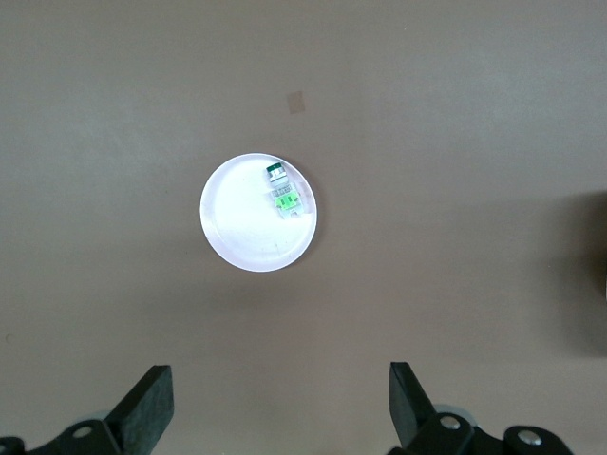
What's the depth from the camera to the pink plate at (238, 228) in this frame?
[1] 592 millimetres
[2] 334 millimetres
[1] 592 millimetres
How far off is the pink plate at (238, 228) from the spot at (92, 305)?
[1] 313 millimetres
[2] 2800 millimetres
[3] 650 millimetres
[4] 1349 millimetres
[1] 313 millimetres
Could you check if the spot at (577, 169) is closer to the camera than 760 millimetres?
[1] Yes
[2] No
[1] Yes
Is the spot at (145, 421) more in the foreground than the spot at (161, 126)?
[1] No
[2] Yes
[2] Yes
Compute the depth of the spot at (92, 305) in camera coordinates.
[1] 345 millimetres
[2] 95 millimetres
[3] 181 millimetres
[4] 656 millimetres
[4] 656 millimetres
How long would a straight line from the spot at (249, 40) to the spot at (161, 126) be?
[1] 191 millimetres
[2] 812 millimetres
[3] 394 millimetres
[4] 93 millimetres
[1] 191 millimetres
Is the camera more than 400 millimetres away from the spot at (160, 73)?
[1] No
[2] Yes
[2] Yes
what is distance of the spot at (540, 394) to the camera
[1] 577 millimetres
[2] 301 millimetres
[1] 577 millimetres
